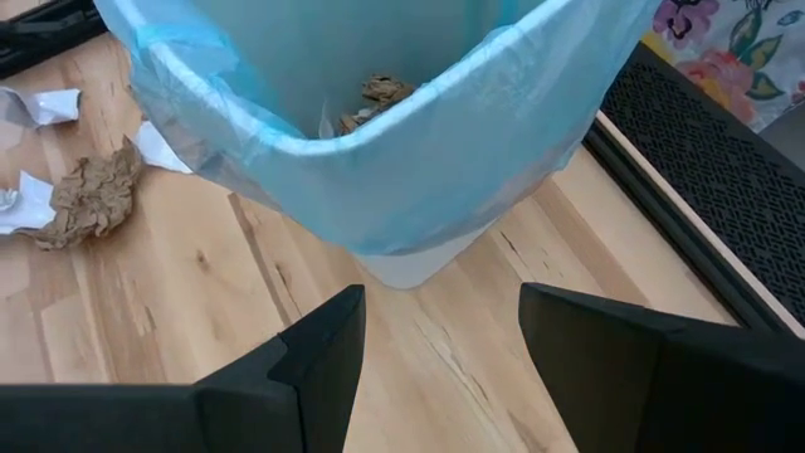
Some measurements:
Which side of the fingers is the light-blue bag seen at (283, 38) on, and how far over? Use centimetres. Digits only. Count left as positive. 9.3
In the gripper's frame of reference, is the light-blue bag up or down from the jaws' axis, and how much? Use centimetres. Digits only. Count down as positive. -8.1
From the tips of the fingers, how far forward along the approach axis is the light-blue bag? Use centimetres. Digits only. 20.9
